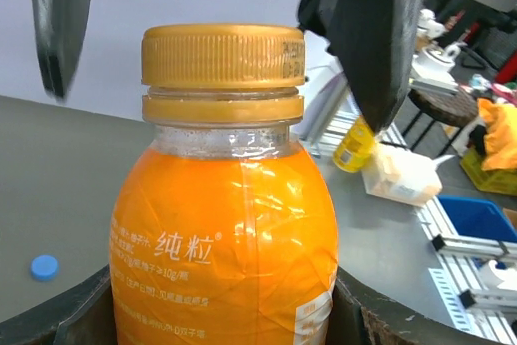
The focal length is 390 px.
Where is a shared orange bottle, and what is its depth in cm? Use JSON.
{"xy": [225, 228], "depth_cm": 8.2}
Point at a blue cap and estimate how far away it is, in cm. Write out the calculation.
Pixel: (45, 266)
Edges: (31, 268), (58, 268)
Span in the image = 58 - 31 = 27 px
Physical span ~ 3.3 cm
Distance = focal length * physical span / span in the image = 390 * 3.3 / 27 = 47.7 cm
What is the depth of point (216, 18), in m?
0.681
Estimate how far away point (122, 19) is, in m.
0.661
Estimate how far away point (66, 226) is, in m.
0.571
